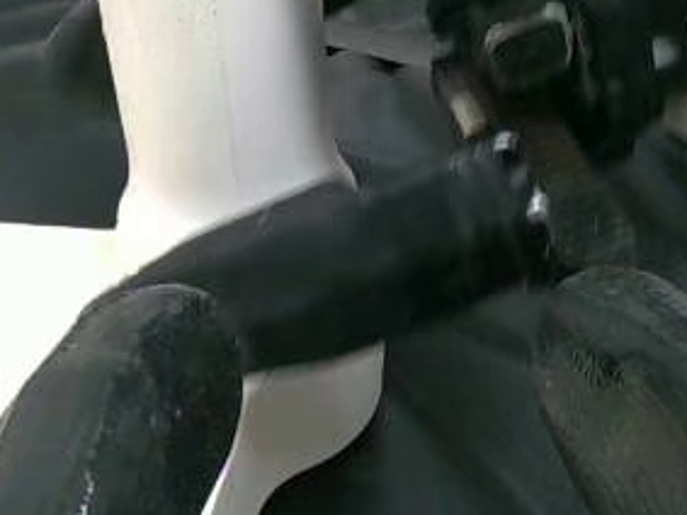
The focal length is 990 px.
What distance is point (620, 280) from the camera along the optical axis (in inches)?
3.65

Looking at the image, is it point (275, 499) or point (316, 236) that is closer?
point (316, 236)

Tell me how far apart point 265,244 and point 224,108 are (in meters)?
0.037

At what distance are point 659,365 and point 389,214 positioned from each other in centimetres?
6.0

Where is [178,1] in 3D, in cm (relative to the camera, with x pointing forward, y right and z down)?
(15.2, -2.6, -4.0)

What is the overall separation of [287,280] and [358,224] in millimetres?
12

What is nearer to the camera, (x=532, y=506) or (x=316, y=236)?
(x=316, y=236)

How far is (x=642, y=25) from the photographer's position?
14.1 centimetres

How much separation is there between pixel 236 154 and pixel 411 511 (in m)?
0.077

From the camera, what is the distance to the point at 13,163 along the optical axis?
0.829 ft

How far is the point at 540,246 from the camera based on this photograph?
0.418 ft

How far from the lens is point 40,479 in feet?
0.207

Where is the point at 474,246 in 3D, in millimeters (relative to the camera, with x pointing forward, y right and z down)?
(128, 17, -1)

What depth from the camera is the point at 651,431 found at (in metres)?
0.073

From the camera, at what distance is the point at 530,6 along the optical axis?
14.0 cm

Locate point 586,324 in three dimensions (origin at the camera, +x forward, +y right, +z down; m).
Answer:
(0.088, 0.021, 0.006)

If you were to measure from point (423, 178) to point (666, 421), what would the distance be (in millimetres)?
67

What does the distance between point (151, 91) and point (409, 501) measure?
0.300 ft

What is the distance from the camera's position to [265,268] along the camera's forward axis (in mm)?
130

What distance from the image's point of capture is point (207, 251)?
0.445 ft
